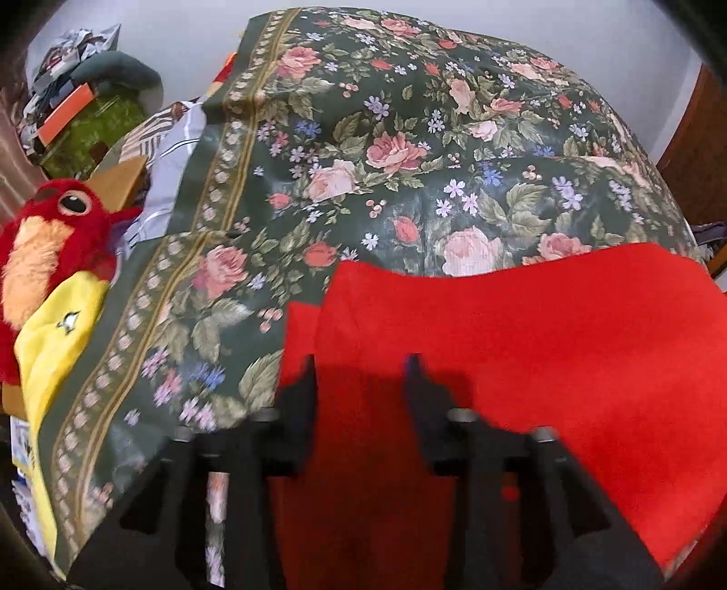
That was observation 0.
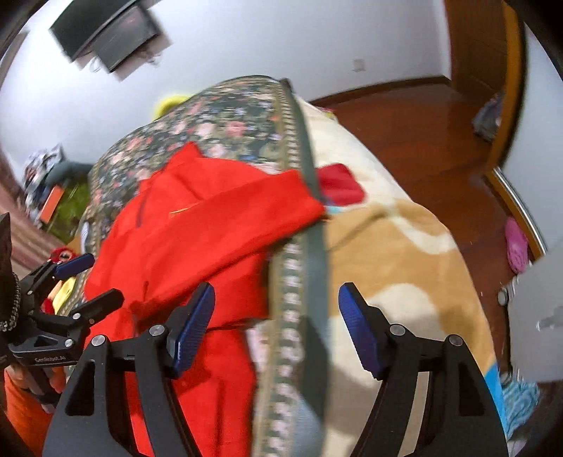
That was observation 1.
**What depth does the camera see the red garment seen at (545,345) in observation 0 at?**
Approximately 11cm.

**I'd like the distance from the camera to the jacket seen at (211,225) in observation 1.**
Approximately 27cm.

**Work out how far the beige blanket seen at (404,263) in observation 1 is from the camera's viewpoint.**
Approximately 18cm.

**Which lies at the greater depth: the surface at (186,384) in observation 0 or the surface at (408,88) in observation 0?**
The surface at (408,88) in observation 0.

